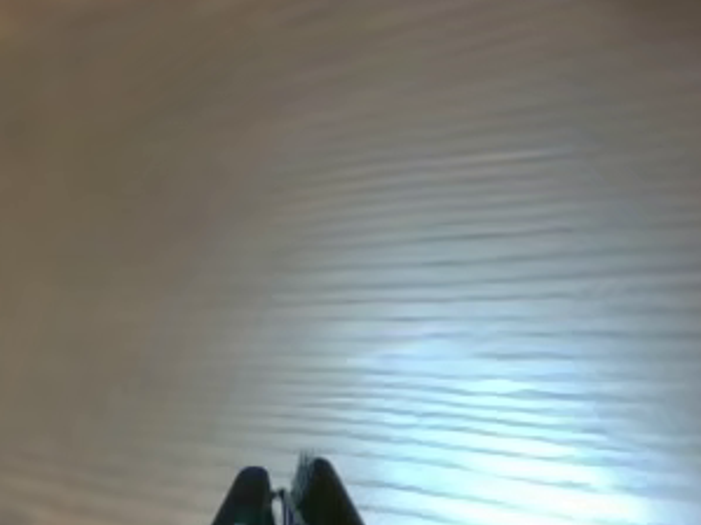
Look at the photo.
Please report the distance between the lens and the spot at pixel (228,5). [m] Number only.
0.207
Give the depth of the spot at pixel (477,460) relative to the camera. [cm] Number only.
21.8
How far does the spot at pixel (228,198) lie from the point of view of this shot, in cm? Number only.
22.2
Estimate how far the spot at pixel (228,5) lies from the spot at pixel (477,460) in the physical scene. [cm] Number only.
14.4
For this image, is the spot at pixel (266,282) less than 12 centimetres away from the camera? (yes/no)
No
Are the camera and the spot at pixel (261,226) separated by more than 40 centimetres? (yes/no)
No
